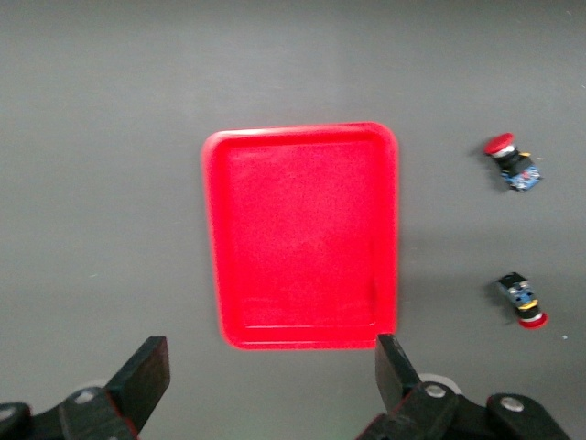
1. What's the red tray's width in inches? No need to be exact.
Approximately 11 inches.
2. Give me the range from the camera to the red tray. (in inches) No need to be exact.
I'd say 21 inches.
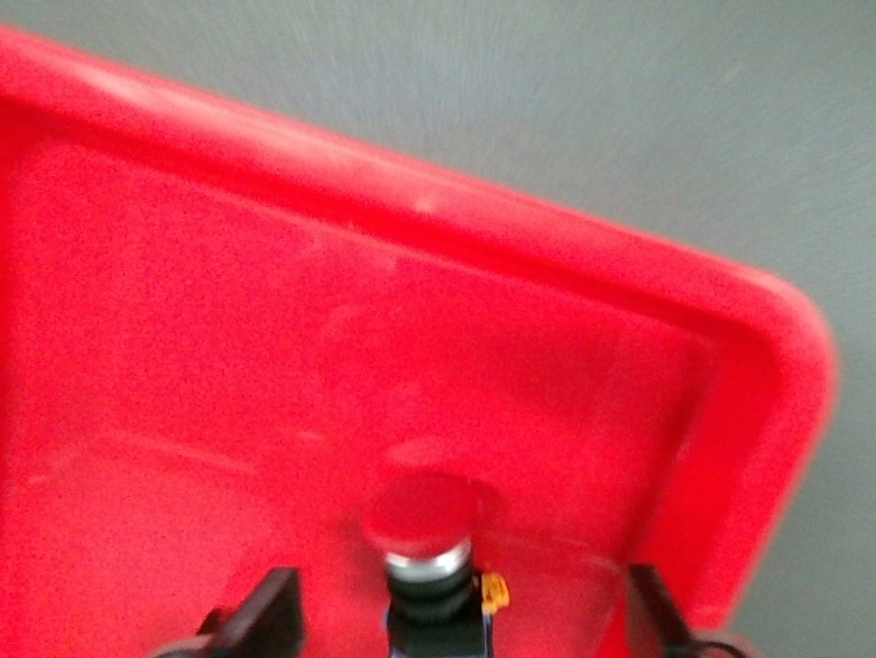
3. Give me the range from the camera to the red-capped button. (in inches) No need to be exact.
I'd say 8 inches.
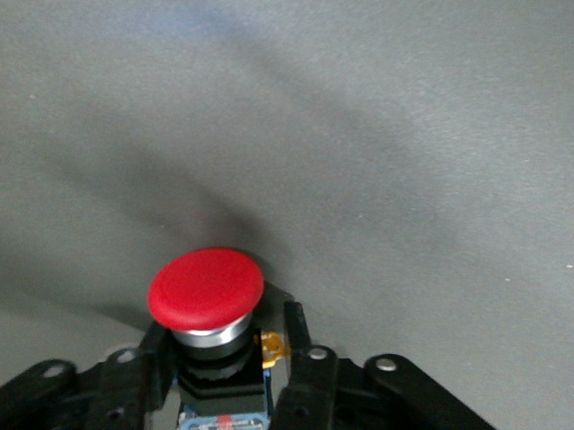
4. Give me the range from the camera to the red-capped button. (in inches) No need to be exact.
I'd say 5 inches.
